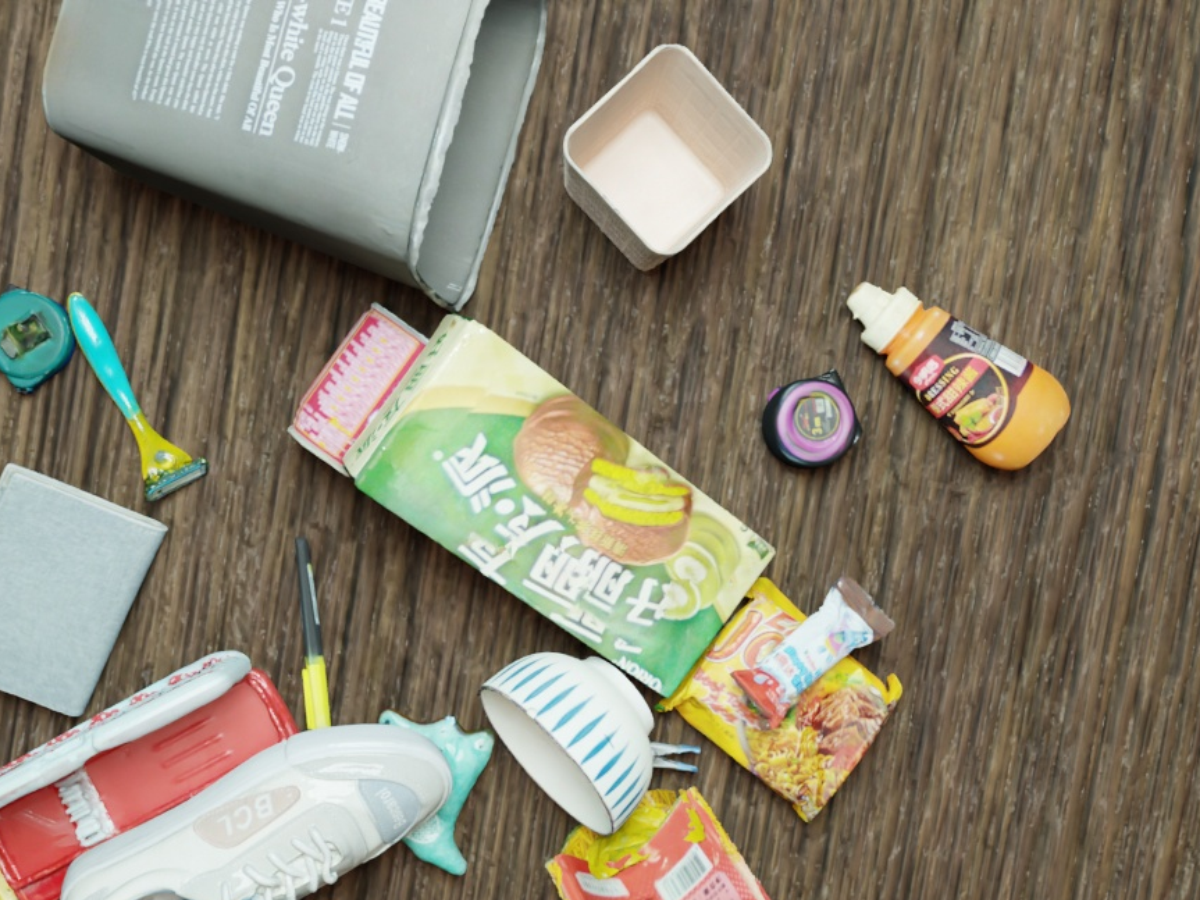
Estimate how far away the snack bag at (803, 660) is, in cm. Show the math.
Edges: (753, 704), (871, 599)
Real span parallel to the image plane ≈ 9.6 cm
Apparent span = √((871 − 753)² + (704 − 599)²) = 158 px
Focal length ≈ 1280 px
Distance = focal length × real span ÷ apparent span = 1280 × 9.6 ÷ 158 = 77.8 cm
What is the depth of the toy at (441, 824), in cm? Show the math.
Edges: (448, 715), (448, 873)
Real span parallel to the image plane ≈ 9.9 cm
Apparent span = 873 − 715 = 158 px
Distance = focal length × real span ÷ apparent span = 1280 × 9.9 ÷ 158 = 80.2 cm
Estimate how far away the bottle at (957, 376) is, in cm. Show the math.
Edges: (863, 282), (1045, 449)
Real span parallel to the image plane ≈ 15.3 cm
Apparent span = √((1045 − 863)² + (449 − 282)²) = 247 px
Distance = focal length × real span ÷ apparent span = 1280 × 15.3 ÷ 247 = 79.3 cm
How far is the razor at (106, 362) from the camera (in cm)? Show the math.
Edges: (78, 293), (169, 495)
Real span parallel to the image plane ≈ 13.6 cm
Apparent span = √((169 − 78)² + (495 − 293)²) = 222 px
Distance = focal length × real span ÷ apparent span = 1280 × 13.6 ÷ 222 = 78.4 cm
